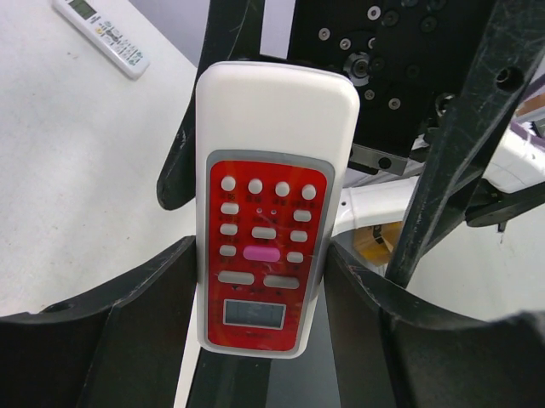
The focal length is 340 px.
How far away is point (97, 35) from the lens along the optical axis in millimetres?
447

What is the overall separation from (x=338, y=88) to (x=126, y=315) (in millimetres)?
88

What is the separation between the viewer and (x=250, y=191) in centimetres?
12.1

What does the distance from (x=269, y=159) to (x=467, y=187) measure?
0.297 ft

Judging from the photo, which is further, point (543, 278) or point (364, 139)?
point (543, 278)

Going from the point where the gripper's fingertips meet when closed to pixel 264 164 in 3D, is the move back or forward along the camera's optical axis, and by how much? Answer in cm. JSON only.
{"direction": "back", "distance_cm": 3.3}

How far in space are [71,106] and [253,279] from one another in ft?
1.28

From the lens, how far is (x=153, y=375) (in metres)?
0.09

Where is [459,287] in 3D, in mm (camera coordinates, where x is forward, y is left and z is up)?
(1097, -624, -264)

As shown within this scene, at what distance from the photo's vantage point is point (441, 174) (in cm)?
10.5

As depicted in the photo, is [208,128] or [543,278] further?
[543,278]

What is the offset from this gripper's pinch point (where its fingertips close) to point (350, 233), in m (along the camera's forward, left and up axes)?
(0.755, -0.220, -0.052)

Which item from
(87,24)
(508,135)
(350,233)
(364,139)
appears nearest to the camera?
(364,139)

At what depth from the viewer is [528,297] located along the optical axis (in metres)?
0.97

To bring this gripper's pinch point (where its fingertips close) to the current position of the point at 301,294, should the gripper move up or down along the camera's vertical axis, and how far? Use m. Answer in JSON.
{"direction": "down", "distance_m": 0.020}

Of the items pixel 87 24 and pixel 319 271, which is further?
pixel 87 24

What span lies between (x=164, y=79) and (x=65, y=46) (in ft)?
0.49

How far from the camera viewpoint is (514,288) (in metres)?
1.00

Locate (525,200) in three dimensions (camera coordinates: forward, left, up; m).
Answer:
(0.391, -0.302, 0.009)

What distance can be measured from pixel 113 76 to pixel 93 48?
0.144 feet

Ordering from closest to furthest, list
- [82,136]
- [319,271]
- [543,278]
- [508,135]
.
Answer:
[319,271], [508,135], [82,136], [543,278]

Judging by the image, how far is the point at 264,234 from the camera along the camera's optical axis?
12.9 centimetres

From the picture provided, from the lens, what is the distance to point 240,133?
0.11 metres

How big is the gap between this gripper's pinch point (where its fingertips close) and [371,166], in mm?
69

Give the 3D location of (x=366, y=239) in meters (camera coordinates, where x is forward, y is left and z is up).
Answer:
(0.874, -0.250, -0.082)

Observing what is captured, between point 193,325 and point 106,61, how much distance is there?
1.267 ft

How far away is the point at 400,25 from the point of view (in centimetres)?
13.0
